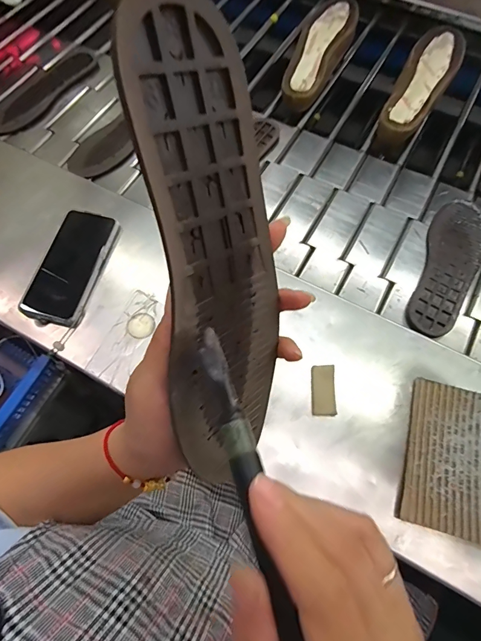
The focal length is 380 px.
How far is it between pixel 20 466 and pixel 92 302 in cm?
25.2

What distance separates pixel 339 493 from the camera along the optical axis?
1.352 ft

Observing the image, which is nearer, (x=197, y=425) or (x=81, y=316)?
(x=197, y=425)

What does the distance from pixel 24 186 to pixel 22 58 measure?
42.7 cm

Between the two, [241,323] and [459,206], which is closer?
[241,323]

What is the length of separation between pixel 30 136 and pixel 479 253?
0.789 meters

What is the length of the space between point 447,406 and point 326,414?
0.141 meters

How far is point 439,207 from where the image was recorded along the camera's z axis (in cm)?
61.7

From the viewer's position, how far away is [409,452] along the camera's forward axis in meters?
0.418

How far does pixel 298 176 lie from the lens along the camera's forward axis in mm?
646

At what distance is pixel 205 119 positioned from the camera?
0.169m

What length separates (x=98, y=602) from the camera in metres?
0.202

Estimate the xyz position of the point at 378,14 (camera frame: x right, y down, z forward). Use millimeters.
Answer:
(307, -683, 843)

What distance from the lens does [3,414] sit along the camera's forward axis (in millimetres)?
503

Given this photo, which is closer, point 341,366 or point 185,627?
point 185,627

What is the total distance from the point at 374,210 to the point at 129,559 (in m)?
0.577

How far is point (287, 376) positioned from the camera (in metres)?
0.456

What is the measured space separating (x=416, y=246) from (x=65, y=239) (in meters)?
0.521

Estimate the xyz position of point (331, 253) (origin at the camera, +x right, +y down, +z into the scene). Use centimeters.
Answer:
(14.0, -10.3, 58.2)

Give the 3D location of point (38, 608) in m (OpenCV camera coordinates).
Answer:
(-0.100, 0.144, 0.188)

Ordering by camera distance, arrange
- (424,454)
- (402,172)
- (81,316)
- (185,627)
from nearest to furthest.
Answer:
(185,627), (424,454), (81,316), (402,172)

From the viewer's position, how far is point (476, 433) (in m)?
0.430

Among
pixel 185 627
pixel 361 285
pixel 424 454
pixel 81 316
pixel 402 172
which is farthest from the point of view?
pixel 402 172
